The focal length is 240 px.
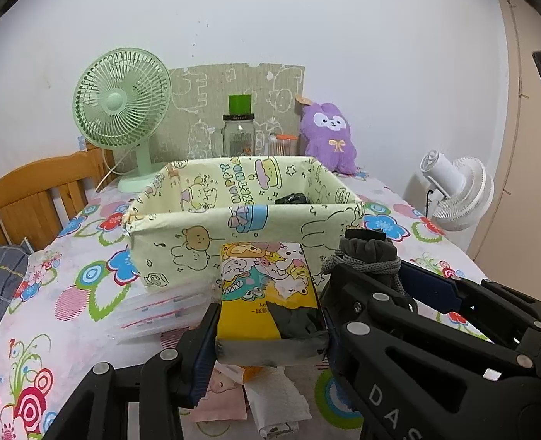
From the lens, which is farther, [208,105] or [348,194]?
[208,105]

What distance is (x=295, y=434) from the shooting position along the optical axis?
0.357 feet

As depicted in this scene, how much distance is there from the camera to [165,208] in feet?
0.811

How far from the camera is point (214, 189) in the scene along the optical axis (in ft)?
1.000

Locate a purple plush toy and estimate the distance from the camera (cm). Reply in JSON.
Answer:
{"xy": [329, 132], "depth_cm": 55.7}

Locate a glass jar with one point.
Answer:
(238,134)

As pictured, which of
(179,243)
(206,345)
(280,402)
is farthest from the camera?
(179,243)

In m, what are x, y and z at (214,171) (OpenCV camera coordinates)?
(-0.071, -0.063, 0.296)

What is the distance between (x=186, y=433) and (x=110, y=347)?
10.7cm

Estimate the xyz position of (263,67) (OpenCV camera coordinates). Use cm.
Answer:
(-2.0, -42.1, 55.6)

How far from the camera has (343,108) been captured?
644 mm

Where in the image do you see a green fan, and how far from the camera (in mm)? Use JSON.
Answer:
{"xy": [123, 105], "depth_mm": 347}

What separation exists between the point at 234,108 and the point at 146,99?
194 millimetres

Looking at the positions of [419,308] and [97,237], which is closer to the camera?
[419,308]

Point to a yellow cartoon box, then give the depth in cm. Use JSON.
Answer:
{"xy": [206, 244], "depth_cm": 17.4}

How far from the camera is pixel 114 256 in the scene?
273 millimetres

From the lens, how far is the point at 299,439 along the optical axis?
10.5 cm

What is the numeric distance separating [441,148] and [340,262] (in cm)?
95.9

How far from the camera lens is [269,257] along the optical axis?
0.420 ft

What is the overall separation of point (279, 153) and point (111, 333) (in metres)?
0.535

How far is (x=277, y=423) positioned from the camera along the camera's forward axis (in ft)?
0.334
